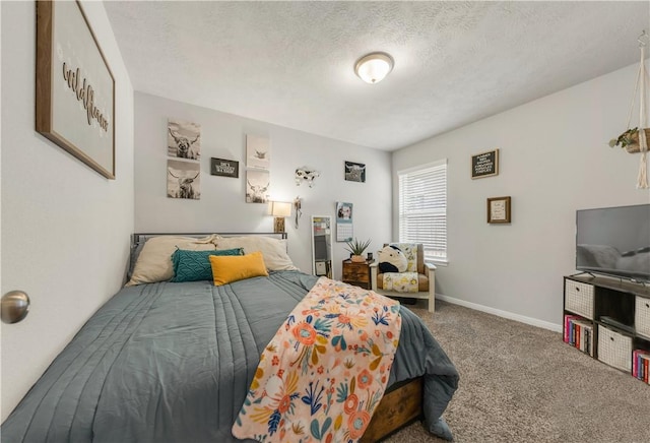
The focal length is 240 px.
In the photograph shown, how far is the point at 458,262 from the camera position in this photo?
134 inches

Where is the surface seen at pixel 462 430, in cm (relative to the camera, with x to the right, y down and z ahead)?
(75, 114, 131)

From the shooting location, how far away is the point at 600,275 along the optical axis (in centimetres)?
221

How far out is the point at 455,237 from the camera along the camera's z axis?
3.46 m

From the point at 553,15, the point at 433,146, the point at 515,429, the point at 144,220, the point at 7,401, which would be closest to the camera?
the point at 7,401

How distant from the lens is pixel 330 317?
1.17 m

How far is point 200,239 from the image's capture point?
2482 mm

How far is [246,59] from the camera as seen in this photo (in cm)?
203

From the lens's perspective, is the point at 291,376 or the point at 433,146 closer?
the point at 291,376

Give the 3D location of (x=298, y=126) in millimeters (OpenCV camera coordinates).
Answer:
(-379, -1338, 3377)

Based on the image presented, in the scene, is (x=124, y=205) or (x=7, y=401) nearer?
(x=7, y=401)

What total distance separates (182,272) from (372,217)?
3.02m

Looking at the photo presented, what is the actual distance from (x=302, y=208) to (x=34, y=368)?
9.45 ft

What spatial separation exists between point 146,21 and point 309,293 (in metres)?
2.20

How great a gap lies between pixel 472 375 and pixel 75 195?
270 centimetres

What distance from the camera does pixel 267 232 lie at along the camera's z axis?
323 cm

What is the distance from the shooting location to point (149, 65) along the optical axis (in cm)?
213

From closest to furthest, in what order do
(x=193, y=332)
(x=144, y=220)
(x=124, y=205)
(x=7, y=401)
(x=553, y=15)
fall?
(x=7, y=401)
(x=193, y=332)
(x=553, y=15)
(x=124, y=205)
(x=144, y=220)

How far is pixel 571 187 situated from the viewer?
7.96 ft

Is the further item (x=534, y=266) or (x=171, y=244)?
(x=534, y=266)

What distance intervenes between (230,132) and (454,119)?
9.48 feet

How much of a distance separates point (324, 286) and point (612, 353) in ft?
7.56

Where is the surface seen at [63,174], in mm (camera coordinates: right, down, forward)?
(-1150, -208, 1054)
